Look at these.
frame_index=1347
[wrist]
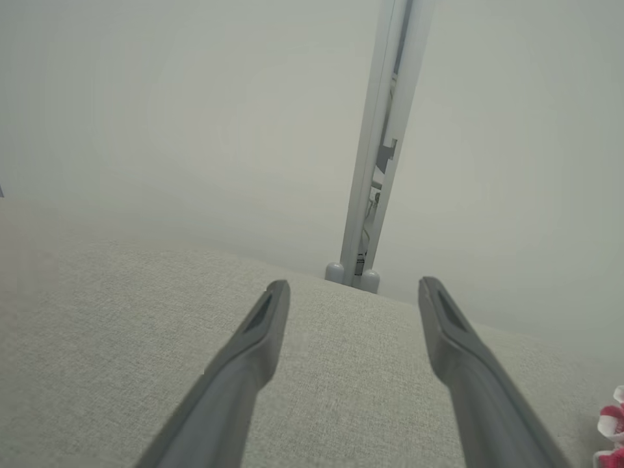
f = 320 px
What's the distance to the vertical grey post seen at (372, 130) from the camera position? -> 55.3 centimetres.
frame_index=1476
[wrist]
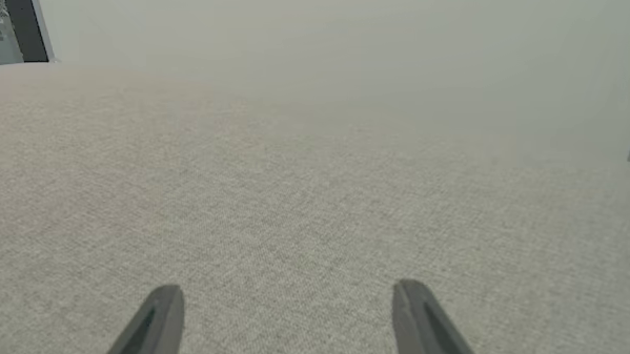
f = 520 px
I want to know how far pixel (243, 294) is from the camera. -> 15.3 centimetres.
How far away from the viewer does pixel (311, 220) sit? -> 19.2 centimetres.
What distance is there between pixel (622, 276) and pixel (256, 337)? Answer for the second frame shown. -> 11.4 centimetres.
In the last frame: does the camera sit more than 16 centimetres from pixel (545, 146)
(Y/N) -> Y.
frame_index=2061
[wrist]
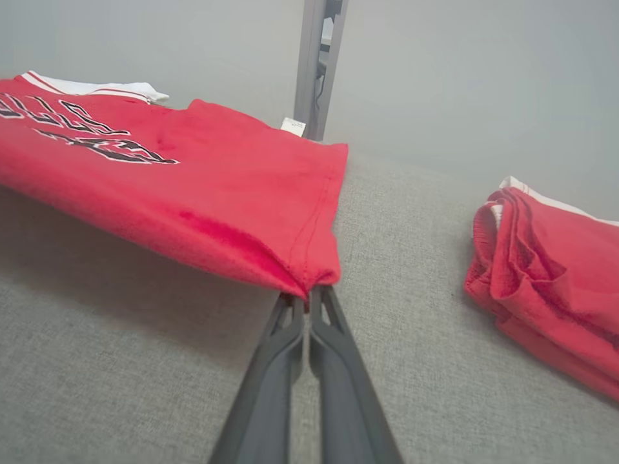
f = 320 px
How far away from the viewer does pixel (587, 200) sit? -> 60.9 centimetres.
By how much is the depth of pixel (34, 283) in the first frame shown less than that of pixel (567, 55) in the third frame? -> 20.3 centimetres.
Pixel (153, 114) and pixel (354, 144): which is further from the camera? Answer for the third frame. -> Pixel (354, 144).
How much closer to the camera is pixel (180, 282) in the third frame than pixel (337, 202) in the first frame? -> 42.9 centimetres.
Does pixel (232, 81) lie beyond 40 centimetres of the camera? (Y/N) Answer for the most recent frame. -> Y.
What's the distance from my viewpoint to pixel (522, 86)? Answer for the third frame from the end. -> 45.0 centimetres.
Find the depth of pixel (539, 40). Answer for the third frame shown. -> 50.6 centimetres.
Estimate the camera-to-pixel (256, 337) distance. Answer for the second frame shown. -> 13.6 centimetres.
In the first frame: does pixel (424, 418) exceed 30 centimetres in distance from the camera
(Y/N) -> N.
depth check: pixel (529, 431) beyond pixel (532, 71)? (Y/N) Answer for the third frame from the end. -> N.
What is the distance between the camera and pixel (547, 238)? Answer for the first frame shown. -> 50.1 centimetres.
